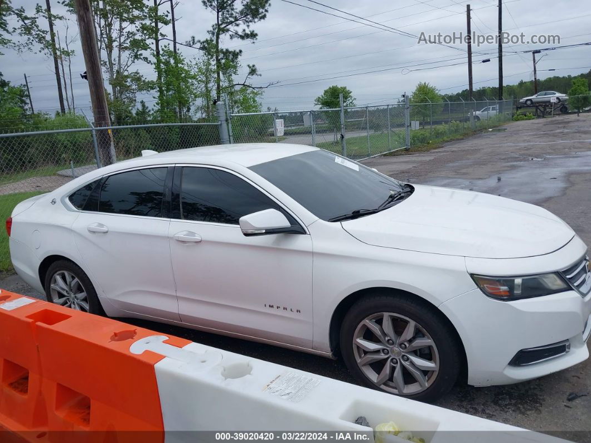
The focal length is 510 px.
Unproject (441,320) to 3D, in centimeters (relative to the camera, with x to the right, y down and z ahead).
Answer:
(85, 58, 299)

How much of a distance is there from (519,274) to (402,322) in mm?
737

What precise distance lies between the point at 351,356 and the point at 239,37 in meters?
37.3

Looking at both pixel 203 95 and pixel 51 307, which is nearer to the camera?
pixel 51 307

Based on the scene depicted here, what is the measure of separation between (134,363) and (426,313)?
5.37 ft

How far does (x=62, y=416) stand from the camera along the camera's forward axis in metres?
2.74

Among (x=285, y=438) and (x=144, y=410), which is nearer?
(x=285, y=438)

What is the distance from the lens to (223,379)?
222cm

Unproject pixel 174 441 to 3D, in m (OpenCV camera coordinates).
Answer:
(-0.56, 1.02, 2.37)

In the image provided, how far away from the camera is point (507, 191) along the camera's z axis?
9.76 m

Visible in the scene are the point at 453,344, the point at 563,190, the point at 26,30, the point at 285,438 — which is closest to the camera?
the point at 285,438

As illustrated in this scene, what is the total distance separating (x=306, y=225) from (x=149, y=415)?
156cm

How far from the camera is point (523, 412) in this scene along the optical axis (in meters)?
3.07

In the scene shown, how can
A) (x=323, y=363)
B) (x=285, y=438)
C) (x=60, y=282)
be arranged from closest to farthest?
(x=285, y=438), (x=323, y=363), (x=60, y=282)

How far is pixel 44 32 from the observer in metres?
31.3

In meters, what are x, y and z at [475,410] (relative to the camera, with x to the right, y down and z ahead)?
(1.10, 1.16, 3.14)

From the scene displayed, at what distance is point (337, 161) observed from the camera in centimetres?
461

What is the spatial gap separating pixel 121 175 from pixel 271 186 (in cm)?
153

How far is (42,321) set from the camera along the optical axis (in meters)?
3.04

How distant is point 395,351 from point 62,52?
38.8 meters

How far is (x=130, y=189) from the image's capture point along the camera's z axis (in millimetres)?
4328

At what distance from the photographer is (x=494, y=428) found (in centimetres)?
172

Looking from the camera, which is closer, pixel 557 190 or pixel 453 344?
pixel 453 344
